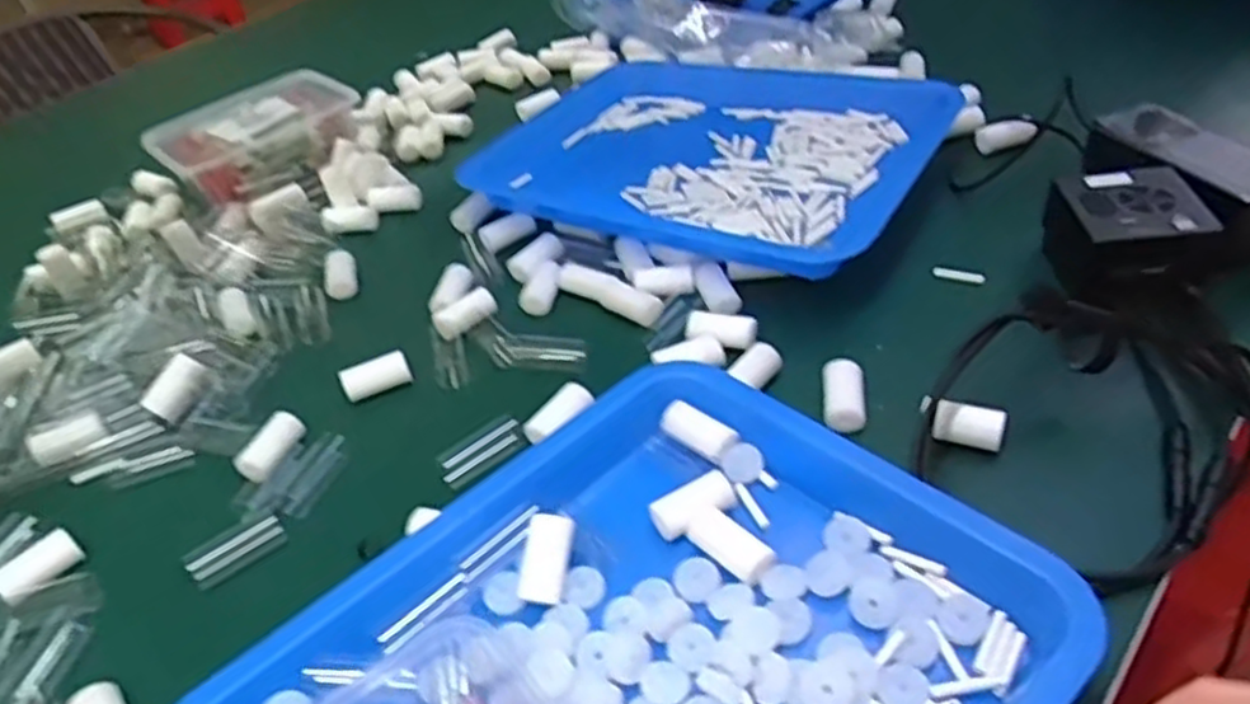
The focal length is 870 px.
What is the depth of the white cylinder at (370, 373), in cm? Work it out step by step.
Opposite edges: (342, 389), (408, 364)
True size ≈ 4.5 cm
Size in the image = √((408 − 342)² + (389 − 364)²) = 71 px
Distance from the camera = focal length × true size ÷ size in the image = 870 × 4.5 ÷ 71 = 55.1 cm
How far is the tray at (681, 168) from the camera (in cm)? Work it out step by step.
Opposite edges: (463, 162), (908, 194)
True size ≈ 35.8 cm
Size in the image = √((908 − 463)² + (194 − 162)²) = 446 px
Distance from the camera = focal length × true size ÷ size in the image = 870 × 35.8 ÷ 446 = 69.8 cm
